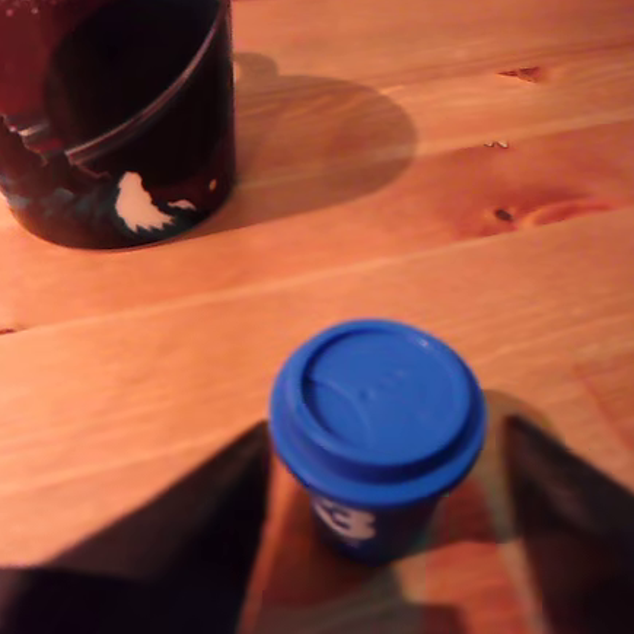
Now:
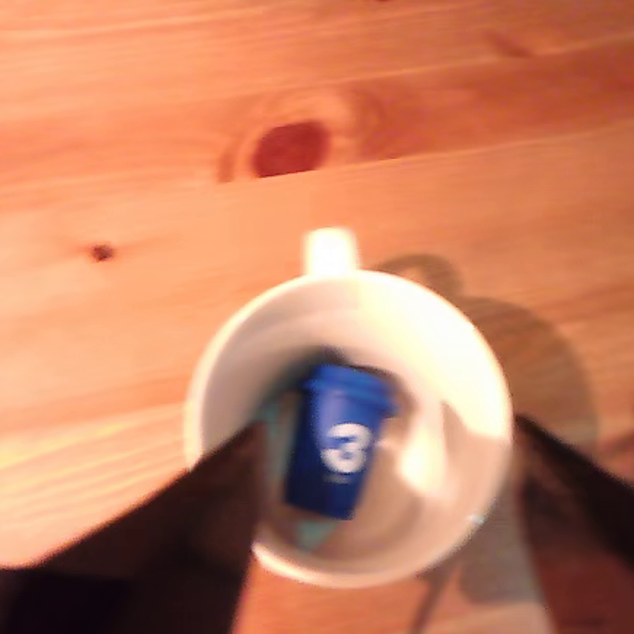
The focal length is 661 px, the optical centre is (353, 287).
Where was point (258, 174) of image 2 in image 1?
hidden
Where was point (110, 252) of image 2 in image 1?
out of view
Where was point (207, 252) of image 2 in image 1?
hidden
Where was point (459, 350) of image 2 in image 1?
out of view
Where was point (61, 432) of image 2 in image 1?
out of view
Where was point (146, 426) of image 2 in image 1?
out of view
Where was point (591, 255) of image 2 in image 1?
[409, 48]
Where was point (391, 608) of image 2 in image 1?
[171, 283]
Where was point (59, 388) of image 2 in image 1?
out of view
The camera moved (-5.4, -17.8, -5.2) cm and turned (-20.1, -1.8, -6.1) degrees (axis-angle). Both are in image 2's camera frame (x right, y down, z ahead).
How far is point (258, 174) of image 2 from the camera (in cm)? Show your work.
In image 1: hidden, so can't triangulate
Estimated depth ≈ 29.0 cm
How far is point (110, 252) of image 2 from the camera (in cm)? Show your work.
In image 1: out of view, so can't triangulate
Estimated depth ≈ 27.0 cm
